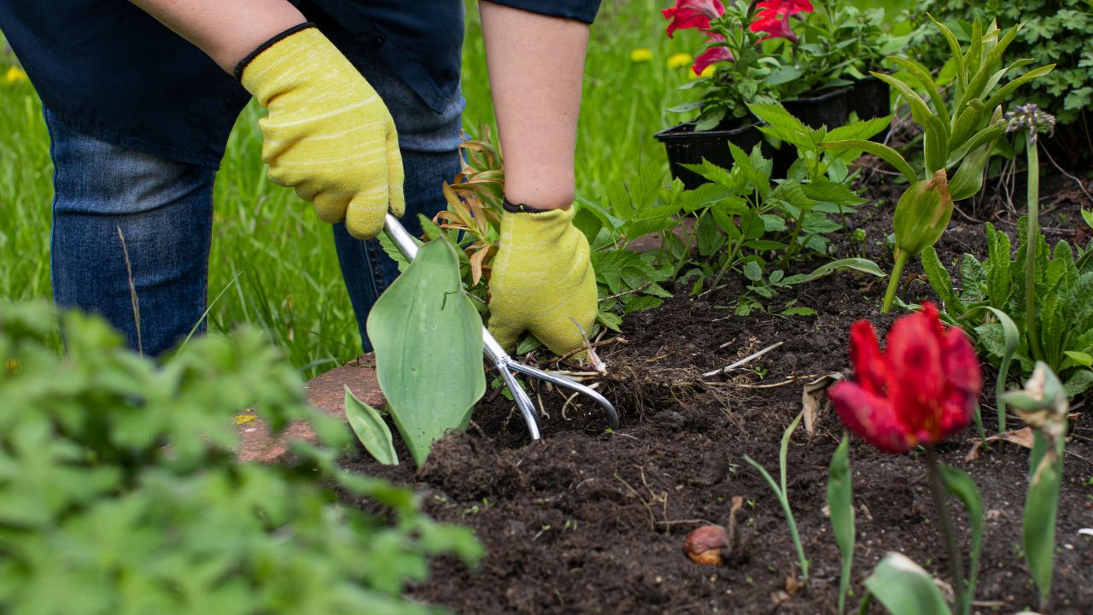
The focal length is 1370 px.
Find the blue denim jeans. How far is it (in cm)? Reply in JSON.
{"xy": [176, 219], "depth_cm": 121.1}
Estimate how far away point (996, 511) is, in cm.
86.8
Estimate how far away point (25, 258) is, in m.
1.554
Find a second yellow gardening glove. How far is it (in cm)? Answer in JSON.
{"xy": [324, 129], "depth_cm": 108.0}
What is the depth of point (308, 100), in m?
1.075
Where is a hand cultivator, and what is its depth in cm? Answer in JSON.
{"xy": [502, 356], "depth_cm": 101.6}
